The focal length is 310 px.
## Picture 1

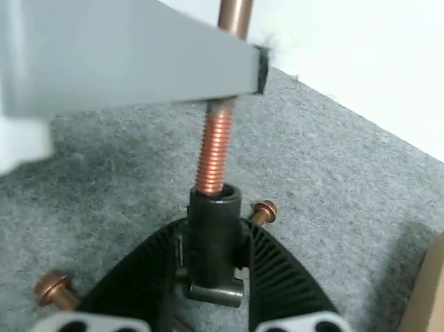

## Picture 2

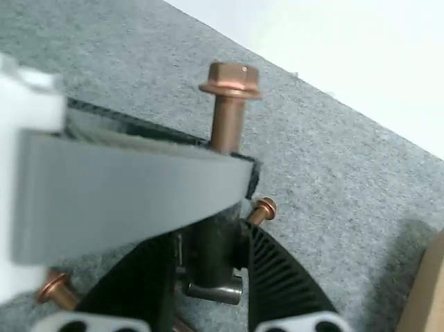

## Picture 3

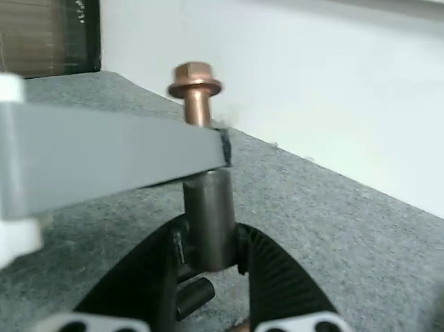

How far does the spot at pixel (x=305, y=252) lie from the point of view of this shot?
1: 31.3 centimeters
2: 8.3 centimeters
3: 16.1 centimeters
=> 1: 31.3 centimeters
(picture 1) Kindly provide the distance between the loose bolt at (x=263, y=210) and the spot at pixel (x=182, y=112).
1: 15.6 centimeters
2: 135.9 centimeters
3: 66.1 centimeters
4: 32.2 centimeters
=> 1: 15.6 centimeters
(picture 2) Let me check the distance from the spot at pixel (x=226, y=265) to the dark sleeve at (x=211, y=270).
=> 0.6 centimeters
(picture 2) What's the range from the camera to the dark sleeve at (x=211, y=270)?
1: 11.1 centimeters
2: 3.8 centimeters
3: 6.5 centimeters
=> 1: 11.1 centimeters
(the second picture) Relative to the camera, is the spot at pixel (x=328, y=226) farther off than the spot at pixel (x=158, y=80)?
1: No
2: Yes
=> 1: No
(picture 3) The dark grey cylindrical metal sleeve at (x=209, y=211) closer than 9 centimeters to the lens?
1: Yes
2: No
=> 2: No
